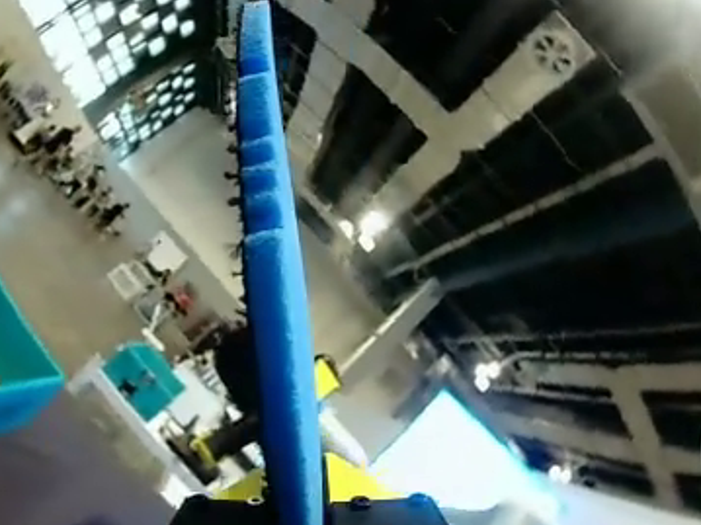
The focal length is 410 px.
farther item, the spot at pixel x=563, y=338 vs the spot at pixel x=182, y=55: the spot at pixel x=182, y=55
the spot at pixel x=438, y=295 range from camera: 25.0 feet
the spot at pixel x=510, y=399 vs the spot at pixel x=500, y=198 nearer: the spot at pixel x=500, y=198
